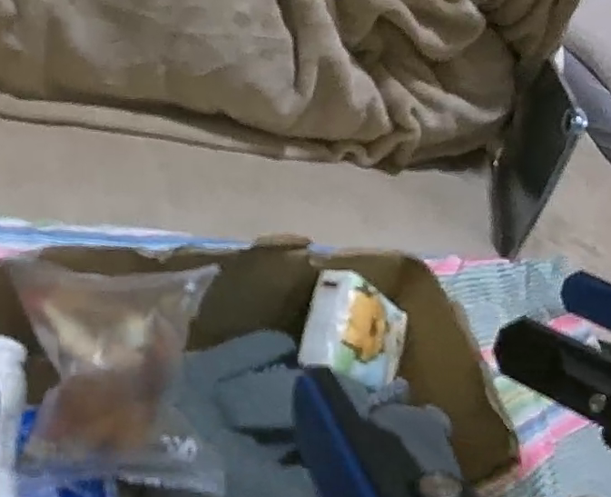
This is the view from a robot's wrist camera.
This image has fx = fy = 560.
1. depth of the point at <445, 57>
Use a full sentence.
In this image, the depth of the point at <445, 57> is roughly 20.0 inches.
2. Camera distance of the point at <396, 489>? Tell me briefly.
The point at <396, 489> is at a depth of 3.3 inches.
3. Kindly provide the distance between the point at <344, 472> and the point at <38, 165>. Use a full sentence.
The vector from the point at <344, 472> to the point at <38, 165> has a length of 12.2 inches.
4. How far into the scene is the point at <344, 472>, counting from the camera? Use a full sentence.
From where the picture was taken, the point at <344, 472> is about 3.6 inches away.
